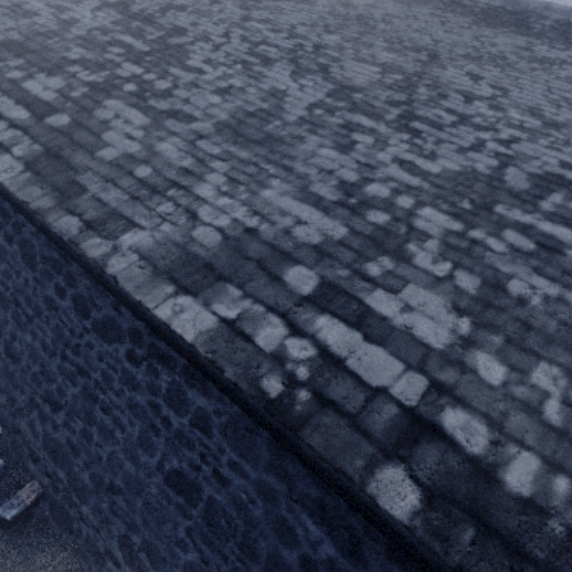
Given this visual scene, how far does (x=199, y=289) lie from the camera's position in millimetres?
4698

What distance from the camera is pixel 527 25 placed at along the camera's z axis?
26.5 ft

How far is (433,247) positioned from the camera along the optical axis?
4.67 meters

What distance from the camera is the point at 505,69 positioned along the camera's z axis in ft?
23.1

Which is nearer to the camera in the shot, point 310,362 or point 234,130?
point 310,362

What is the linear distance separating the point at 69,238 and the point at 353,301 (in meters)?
2.97

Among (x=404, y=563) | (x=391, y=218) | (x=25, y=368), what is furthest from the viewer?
(x=25, y=368)

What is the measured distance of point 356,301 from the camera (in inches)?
173

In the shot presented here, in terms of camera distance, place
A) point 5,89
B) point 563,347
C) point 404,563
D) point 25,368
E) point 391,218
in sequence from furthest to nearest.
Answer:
point 5,89
point 25,368
point 391,218
point 563,347
point 404,563

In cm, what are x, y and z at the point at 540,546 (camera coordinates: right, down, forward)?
(158, 158, 309)

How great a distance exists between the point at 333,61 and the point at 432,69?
1643mm

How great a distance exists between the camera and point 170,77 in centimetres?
748

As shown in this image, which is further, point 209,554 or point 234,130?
point 234,130

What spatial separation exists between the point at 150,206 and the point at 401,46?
5.35 metres

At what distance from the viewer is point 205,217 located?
531 centimetres

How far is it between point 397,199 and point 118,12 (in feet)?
24.4

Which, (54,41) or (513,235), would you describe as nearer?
(513,235)

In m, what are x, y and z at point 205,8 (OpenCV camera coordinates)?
(-1.62, -5.55, 9.33)

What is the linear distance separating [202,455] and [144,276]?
5.44 ft

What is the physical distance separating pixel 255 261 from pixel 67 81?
4934 mm

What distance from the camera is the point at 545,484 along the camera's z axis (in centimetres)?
329

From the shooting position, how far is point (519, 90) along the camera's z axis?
6553 millimetres

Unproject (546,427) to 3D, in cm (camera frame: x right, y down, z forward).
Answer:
(189, 101, 349)
